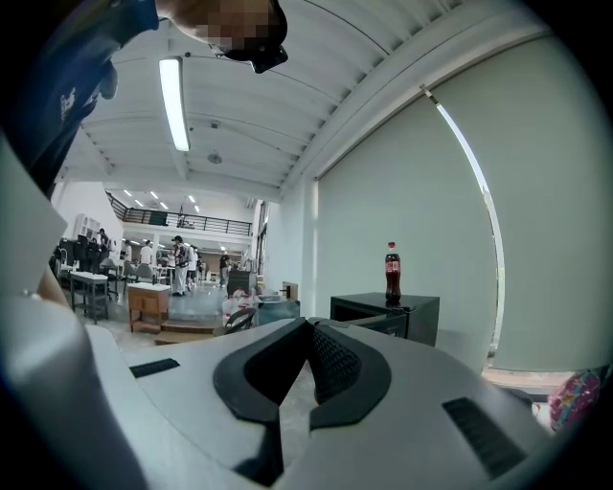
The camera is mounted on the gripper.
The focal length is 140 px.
quick check: the spot at 368,197 or the spot at 211,191 closer to cam? the spot at 368,197
What's the z-distance of the spot at 278,224 from the camera? Round it. I'd say 2.9 m.
which is deeper the spot at 194,310 or the spot at 331,150 The spot at 194,310 lies farther out.
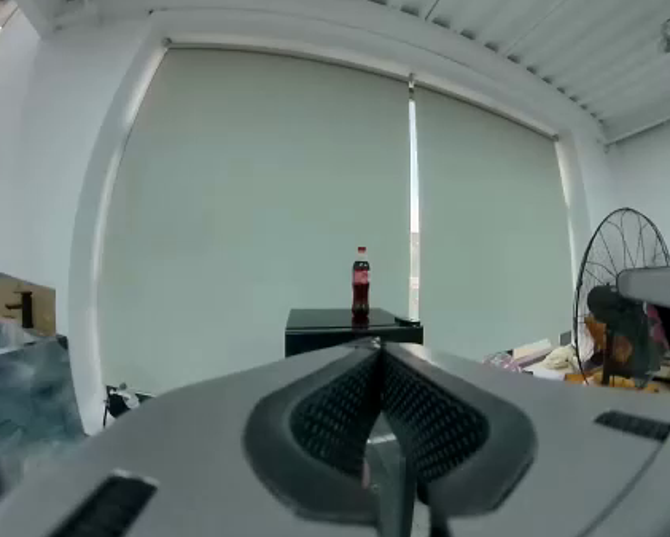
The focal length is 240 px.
What's the z-distance of the spot at 193,236 from the camera? Round it. I'd say 1.1 m.
which is deeper the spot at 190,225 or the spot at 572,113 The spot at 572,113 lies farther out.
